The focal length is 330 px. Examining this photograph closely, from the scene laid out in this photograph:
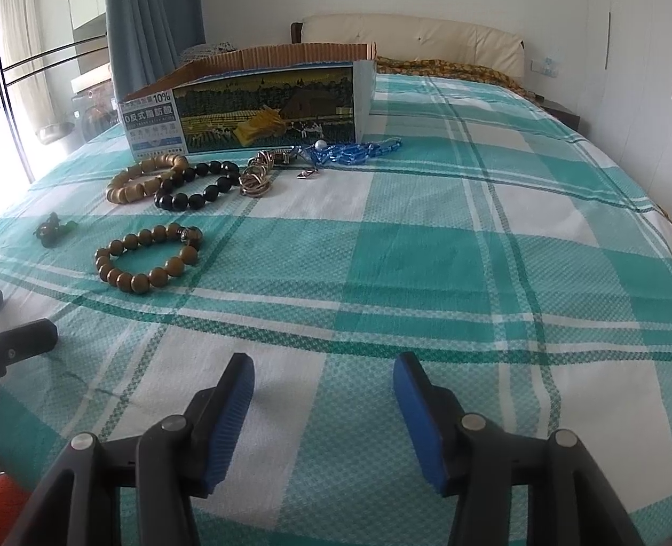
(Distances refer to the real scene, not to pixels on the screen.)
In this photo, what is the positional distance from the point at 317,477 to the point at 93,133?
111.38 inches

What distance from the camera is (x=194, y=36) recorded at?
1.985 metres

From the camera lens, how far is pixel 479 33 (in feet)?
5.562

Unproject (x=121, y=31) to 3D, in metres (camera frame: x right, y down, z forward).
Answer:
(-1.157, -1.331, 1.134)

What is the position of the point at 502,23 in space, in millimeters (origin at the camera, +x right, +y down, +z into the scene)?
(1265, -1841, 1673)

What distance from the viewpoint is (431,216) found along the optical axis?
0.204 meters

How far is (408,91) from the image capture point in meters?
0.505

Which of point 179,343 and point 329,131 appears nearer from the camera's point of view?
point 179,343

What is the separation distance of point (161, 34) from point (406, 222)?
2087 millimetres

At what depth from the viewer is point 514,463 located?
62mm

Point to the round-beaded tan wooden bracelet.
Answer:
(149, 258)

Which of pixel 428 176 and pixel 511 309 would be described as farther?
pixel 428 176

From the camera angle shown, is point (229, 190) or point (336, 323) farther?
point (229, 190)

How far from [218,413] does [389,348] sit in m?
0.076

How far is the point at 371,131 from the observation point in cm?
33.5

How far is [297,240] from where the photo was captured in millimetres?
189

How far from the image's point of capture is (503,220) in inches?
7.91

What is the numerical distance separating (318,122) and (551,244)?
0.729 feet
